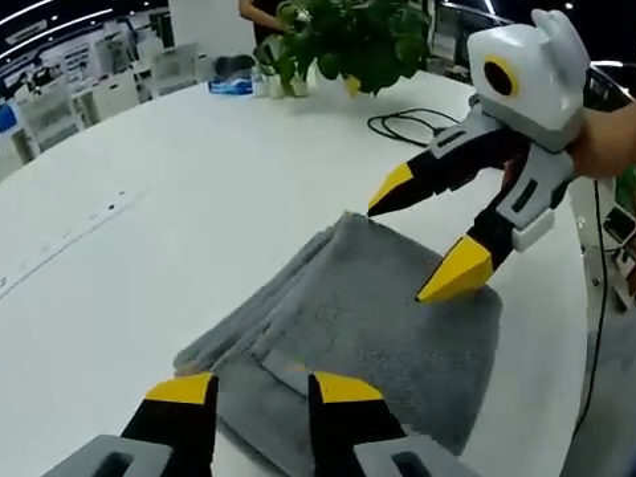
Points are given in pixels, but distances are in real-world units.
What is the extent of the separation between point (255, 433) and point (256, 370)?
0.126ft

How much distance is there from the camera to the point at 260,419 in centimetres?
12.7

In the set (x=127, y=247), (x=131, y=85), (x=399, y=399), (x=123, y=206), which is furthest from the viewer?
(x=131, y=85)

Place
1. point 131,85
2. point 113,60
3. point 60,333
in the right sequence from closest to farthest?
point 60,333, point 131,85, point 113,60

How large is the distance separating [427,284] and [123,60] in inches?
135.78

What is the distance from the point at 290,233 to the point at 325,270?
0.093 metres

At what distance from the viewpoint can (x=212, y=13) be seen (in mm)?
2095

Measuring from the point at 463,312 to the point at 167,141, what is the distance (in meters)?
0.544

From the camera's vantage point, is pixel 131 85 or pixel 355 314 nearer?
pixel 355 314

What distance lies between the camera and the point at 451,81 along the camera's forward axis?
1.251m

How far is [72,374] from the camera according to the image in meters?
0.144

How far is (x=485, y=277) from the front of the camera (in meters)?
0.143

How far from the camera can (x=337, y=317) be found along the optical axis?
0.574 feet

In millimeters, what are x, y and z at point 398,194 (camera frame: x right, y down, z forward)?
(62, -34, 207)

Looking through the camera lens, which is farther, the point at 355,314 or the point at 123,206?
the point at 123,206

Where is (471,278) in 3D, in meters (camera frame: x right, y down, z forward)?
(0.088, 0.022, 0.142)

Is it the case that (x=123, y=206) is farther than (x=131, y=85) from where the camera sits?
No

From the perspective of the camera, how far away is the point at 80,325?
0.179 metres

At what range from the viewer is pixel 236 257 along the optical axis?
0.838 ft

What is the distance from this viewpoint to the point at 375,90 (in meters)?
0.504

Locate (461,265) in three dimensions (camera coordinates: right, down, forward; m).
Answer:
(0.081, 0.014, 0.142)

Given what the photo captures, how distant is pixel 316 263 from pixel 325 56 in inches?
18.05

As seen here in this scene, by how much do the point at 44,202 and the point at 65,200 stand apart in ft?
0.235
